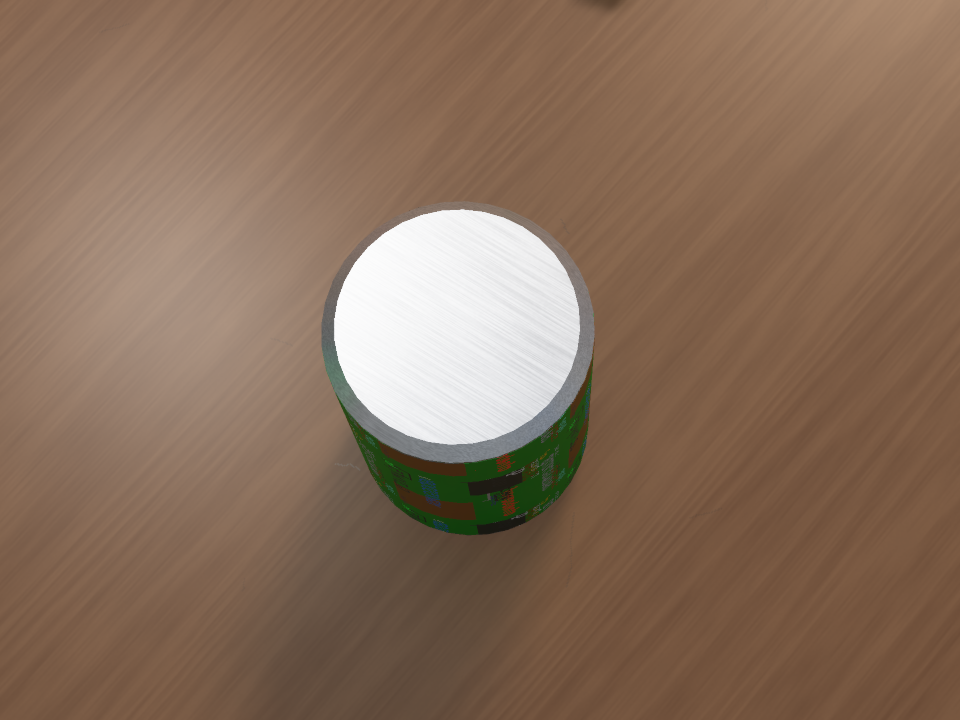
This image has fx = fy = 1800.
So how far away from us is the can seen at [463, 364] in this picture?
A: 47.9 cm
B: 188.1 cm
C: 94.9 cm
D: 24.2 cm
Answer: A
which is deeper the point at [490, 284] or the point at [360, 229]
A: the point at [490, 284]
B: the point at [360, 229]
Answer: B
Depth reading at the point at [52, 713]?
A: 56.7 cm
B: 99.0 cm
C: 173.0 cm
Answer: A
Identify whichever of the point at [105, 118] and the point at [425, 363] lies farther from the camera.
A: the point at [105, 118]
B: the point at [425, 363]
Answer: A
